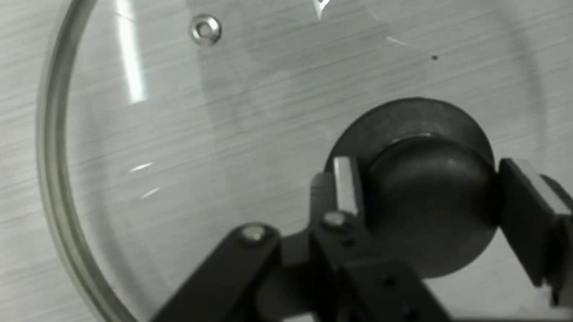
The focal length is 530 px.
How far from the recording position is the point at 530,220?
0.141m

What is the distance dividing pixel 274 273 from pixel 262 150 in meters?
0.147

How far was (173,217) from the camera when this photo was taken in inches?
10.60

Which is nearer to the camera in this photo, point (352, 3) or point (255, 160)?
point (352, 3)

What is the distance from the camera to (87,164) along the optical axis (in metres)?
0.257

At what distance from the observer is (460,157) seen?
156mm

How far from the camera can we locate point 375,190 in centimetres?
15.8

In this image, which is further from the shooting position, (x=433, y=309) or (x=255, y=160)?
(x=255, y=160)

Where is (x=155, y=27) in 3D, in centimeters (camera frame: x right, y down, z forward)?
(-5.6, -5.9, 23.4)

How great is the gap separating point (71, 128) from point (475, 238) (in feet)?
0.602

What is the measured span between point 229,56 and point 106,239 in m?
0.111

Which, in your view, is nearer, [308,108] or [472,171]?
[472,171]

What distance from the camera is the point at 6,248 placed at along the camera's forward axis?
0.892 feet

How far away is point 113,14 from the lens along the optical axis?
23.2 centimetres

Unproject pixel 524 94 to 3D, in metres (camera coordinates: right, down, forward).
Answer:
(0.117, -0.033, 0.251)

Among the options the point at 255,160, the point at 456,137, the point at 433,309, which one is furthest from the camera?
the point at 255,160

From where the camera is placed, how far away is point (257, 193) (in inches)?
10.48

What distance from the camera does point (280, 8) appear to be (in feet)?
0.762

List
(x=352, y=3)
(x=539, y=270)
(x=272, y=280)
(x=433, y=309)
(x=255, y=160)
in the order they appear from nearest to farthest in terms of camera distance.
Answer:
(x=433, y=309) < (x=272, y=280) < (x=539, y=270) < (x=352, y=3) < (x=255, y=160)

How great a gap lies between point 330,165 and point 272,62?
0.089m

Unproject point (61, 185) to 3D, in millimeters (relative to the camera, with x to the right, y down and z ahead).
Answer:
(-83, 9, 206)

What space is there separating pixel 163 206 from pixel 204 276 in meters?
0.165
